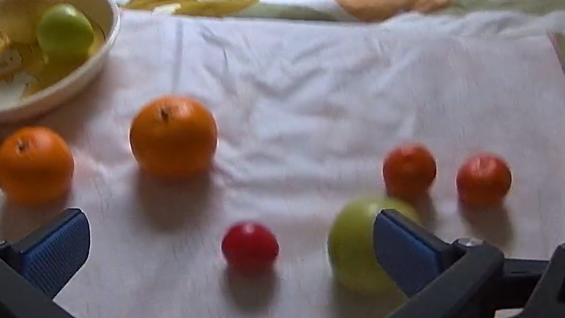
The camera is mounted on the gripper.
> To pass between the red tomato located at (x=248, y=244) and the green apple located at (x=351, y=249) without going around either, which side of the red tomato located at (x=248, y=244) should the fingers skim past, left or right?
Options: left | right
right
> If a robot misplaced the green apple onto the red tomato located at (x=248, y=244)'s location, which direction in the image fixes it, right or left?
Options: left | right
right
